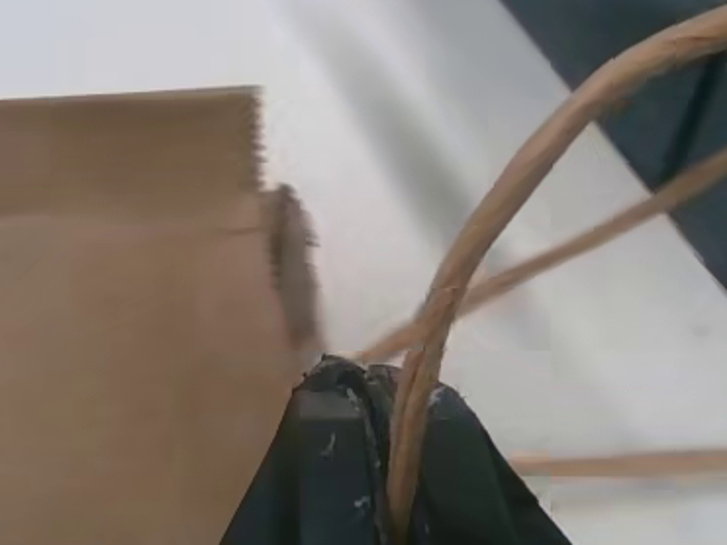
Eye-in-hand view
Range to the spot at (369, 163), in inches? 9.0 in.
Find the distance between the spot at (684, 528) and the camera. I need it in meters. 0.151 m.
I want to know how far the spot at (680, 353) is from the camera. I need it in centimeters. 17.4 cm.
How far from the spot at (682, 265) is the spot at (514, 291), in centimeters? 3.9 cm.
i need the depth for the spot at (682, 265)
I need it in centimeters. 18.7 cm.
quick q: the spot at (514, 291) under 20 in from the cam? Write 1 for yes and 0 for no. 1
